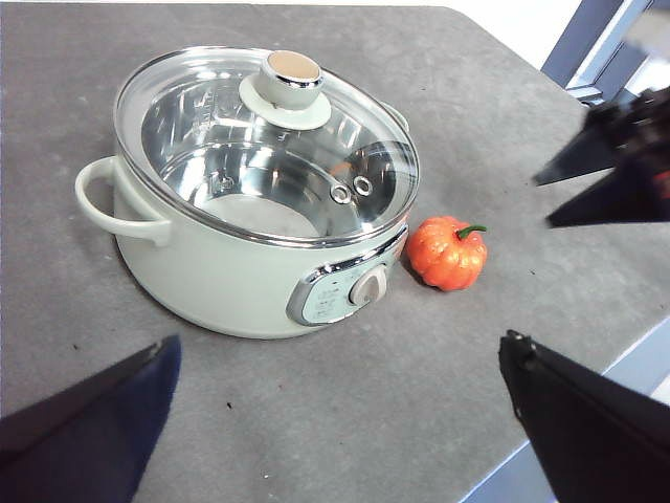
Query: Someone behind the camera has a finger on the orange pumpkin. Should I tell them to slide it left or right to reach the lid?
Result: left
Query: To put the orange pumpkin dead centre, is aiming the camera a bit more to the left the correct fix?
Result: no
Query: Is the gripper's right side, from the camera's view, the side facing the lid?
Result: no
